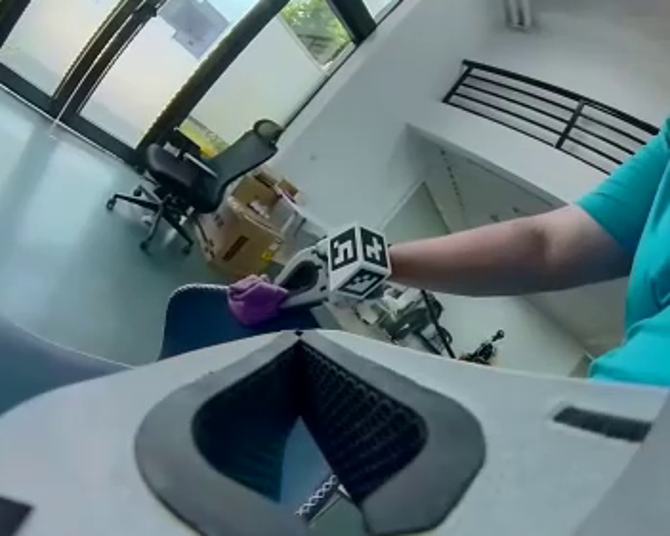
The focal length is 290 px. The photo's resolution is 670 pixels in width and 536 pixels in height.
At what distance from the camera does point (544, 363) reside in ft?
17.024

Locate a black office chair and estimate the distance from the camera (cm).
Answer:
(188, 180), 159.3 cm

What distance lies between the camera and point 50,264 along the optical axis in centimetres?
91.9

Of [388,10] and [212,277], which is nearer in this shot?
[212,277]

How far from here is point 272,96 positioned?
8.111 ft

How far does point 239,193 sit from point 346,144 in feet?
4.758

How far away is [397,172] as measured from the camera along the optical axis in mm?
3915

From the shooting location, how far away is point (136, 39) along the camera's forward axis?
1446 millimetres

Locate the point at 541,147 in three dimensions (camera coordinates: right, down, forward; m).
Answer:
(2.207, -1.120, 2.558)

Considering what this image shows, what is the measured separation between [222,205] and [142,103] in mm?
1161

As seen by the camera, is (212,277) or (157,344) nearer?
(157,344)

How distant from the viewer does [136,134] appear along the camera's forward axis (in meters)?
1.984

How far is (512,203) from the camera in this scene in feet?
12.848

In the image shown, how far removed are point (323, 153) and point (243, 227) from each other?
142.3cm

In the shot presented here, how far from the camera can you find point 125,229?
5.006ft

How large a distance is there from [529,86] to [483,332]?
15.182 ft

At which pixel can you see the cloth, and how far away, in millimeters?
(254,302), 472 millimeters

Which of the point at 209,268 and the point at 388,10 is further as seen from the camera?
the point at 388,10

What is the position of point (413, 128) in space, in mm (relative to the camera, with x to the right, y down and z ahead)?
(1056, -1744, 3390)
